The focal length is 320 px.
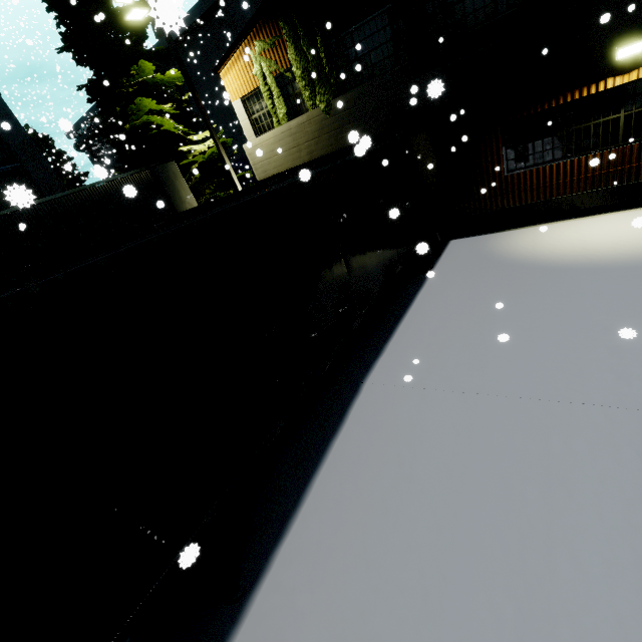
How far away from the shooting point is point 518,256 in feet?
29.2

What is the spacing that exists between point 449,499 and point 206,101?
1475 inches

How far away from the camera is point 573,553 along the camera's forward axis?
305cm

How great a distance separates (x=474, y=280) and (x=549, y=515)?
6.16m

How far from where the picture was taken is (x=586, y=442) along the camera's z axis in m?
3.81

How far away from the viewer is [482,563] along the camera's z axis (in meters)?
3.22

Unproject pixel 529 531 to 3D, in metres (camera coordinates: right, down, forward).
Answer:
(2.14, 2.16, 3.29)

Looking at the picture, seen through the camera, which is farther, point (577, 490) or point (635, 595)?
point (577, 490)

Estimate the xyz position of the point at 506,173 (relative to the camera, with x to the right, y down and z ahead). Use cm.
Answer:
(589, -471, 1021)

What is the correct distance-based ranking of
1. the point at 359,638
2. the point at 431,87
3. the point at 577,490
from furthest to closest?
1. the point at 577,490
2. the point at 359,638
3. the point at 431,87

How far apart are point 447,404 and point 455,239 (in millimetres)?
8719

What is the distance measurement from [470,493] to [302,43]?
1329 cm

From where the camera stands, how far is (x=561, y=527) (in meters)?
3.23

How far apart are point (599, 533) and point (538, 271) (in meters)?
6.25

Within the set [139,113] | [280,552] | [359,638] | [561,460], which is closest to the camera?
[359,638]

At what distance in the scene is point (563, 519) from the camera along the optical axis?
10.8ft

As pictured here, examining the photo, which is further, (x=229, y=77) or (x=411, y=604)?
(x=229, y=77)

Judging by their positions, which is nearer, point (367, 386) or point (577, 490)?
point (577, 490)

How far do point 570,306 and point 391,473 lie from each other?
484cm

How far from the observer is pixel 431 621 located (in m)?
3.01

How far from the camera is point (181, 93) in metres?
31.0

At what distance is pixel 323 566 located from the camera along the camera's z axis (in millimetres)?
3707

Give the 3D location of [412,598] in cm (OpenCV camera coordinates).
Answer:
(91, 275, 318)
